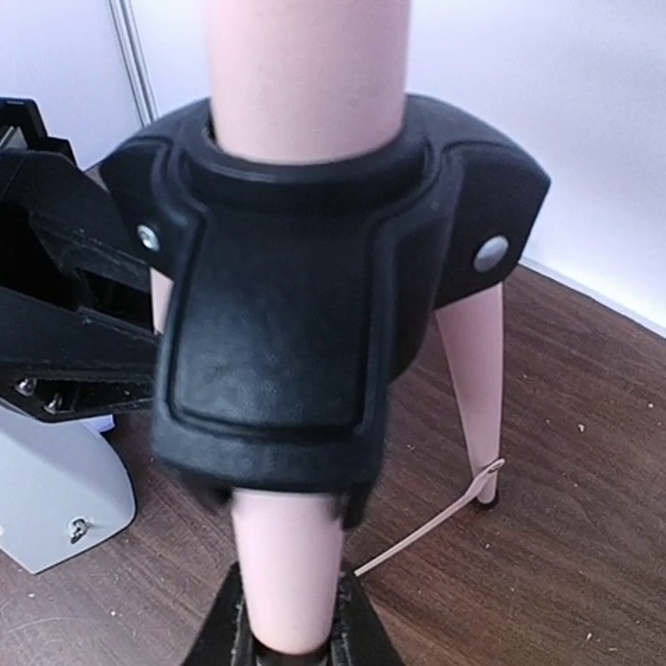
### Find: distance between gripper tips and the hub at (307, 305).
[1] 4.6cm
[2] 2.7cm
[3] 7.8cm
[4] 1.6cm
3

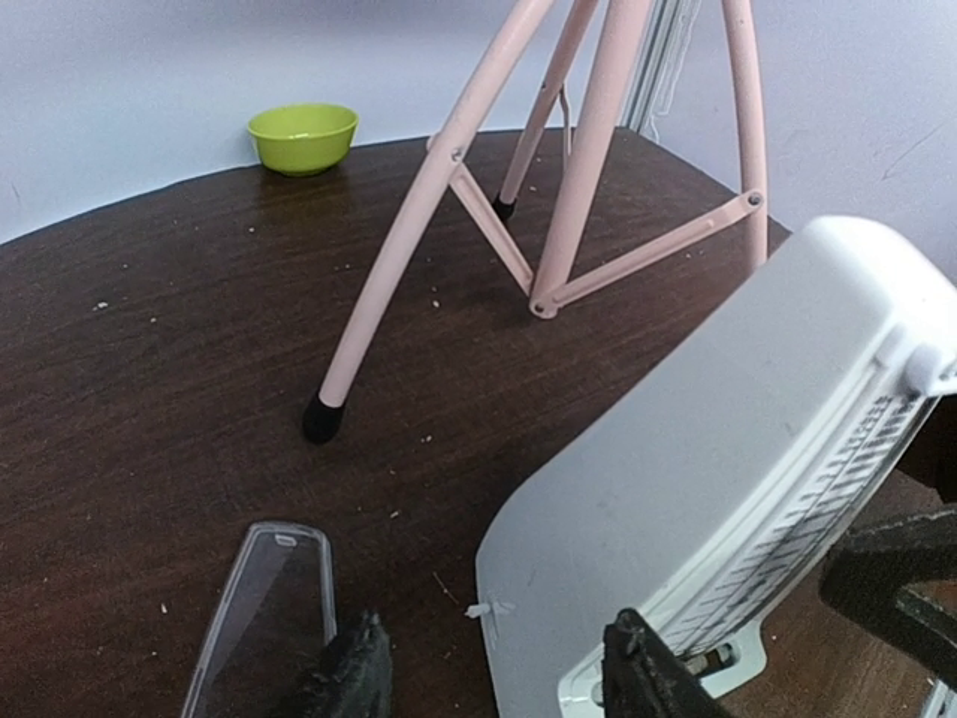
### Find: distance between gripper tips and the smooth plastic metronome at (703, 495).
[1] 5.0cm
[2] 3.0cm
1

